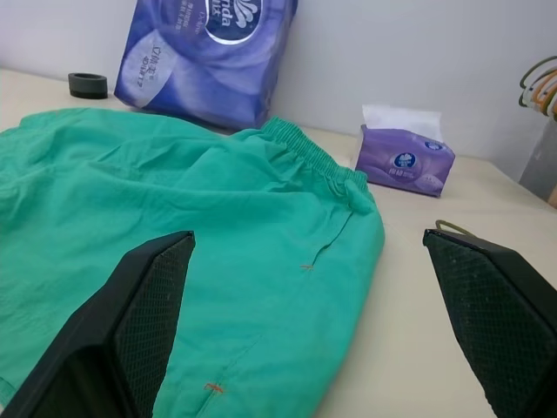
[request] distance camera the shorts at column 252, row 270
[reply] 0.234 m
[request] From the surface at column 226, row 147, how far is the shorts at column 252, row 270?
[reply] 0.154 m
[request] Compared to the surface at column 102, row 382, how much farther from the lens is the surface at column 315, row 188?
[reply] 0.307 m
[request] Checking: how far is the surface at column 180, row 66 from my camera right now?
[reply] 0.529 m
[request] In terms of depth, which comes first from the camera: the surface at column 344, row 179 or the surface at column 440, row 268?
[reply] the surface at column 440, row 268
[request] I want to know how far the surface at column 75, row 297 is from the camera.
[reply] 0.186 m
